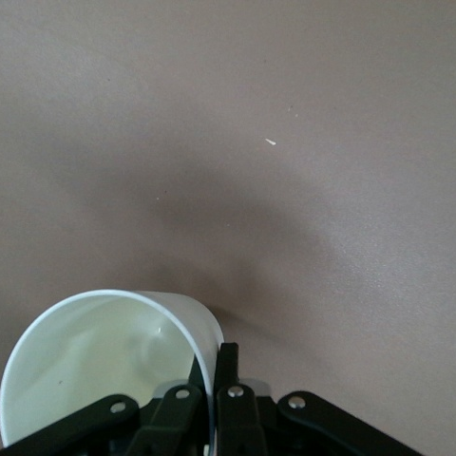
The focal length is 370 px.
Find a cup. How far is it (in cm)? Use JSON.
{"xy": [103, 342], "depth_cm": 18.5}
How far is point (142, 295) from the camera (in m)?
0.134
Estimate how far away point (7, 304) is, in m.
0.226
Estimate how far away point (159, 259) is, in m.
0.216
